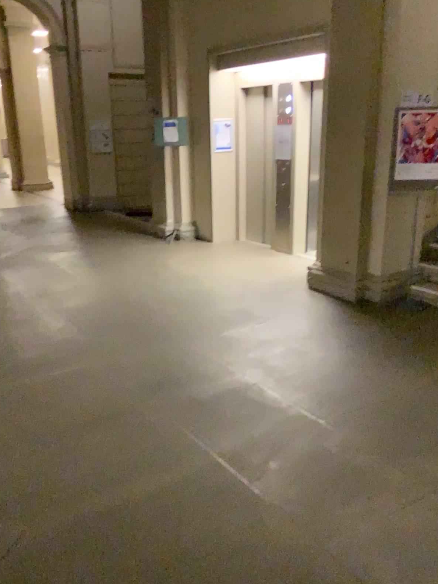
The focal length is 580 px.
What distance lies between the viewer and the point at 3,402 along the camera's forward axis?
3.80 m

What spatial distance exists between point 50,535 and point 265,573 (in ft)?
3.15

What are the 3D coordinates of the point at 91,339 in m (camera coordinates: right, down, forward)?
(-1.07, 0.40, 4.90)

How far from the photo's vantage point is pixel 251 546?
8.04ft

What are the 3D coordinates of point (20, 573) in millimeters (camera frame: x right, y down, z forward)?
(-799, 1132, 2318)

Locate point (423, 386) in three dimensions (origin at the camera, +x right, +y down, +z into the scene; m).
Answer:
(1.39, 0.64, 3.97)

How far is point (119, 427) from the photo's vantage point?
3.47 meters

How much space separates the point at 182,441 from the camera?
3.30 m

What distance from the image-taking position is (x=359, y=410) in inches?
143

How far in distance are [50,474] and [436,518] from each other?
190 cm

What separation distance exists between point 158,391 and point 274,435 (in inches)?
37.4

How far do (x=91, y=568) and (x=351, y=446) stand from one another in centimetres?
155

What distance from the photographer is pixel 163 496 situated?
9.18 ft

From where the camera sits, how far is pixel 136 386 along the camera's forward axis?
4.03m

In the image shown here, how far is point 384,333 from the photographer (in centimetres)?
497

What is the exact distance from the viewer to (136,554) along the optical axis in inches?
95.2

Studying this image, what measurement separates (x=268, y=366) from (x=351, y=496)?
63.1 inches
